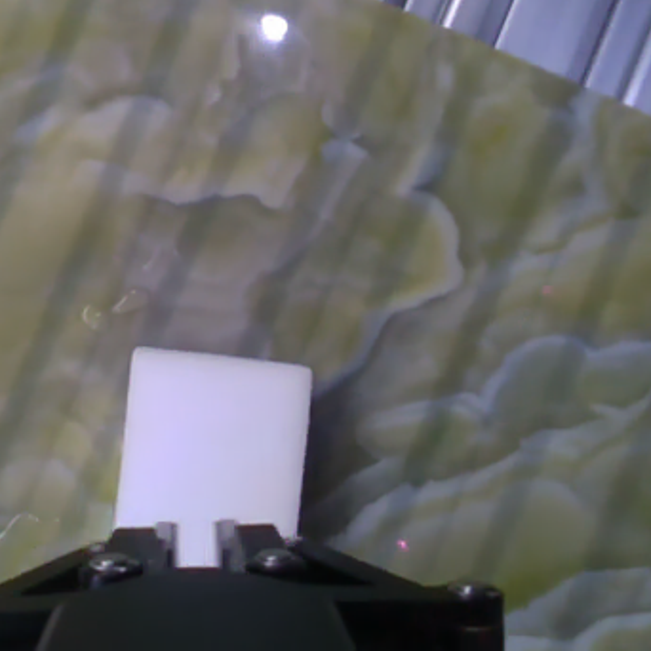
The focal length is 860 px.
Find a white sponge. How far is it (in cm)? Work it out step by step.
Location: (217, 406)
Opposite edges: (124, 453), (302, 471)
Size in the image = √((302 − 124)² + (471 − 453)²) = 179 px
True size ≈ 6.7 cm
Depth = focal length × true size / size in the image = 860 × 6.7 / 179 = 32.2 cm
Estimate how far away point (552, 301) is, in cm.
34.9
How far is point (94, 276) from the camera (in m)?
0.353
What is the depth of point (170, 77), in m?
0.354
